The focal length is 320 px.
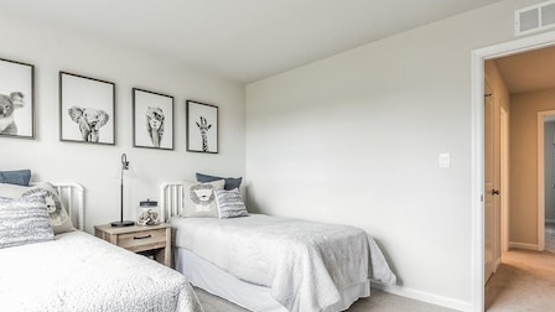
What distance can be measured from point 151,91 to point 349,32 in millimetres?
2084

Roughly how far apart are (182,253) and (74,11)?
7.65 feet

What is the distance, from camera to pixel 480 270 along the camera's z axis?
264 cm

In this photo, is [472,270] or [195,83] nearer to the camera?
[472,270]

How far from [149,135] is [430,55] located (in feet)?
9.18

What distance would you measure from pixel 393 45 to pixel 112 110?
2.77 meters

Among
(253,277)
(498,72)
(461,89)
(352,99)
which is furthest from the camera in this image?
(498,72)

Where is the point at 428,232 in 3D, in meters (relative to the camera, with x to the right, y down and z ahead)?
(1.30, 0.69, 2.91)

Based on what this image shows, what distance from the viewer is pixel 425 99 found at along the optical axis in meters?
3.01

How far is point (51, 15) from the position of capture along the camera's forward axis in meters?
2.53

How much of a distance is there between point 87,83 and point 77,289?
2312mm

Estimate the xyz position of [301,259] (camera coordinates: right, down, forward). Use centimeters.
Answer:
(15, 72, 217)

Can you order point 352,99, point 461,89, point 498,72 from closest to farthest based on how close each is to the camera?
1. point 461,89
2. point 352,99
3. point 498,72

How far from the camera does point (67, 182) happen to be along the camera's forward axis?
2.65 metres

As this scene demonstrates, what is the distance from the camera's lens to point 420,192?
2972mm

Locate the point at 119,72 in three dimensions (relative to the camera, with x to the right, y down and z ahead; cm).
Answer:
(-160, -83, 313)

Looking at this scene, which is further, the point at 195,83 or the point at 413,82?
the point at 195,83

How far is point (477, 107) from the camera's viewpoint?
9.03 ft

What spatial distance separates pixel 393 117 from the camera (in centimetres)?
318

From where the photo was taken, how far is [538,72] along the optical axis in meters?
4.37

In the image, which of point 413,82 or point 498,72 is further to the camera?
point 498,72

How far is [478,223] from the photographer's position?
2686 millimetres

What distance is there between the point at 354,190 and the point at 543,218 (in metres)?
3.64
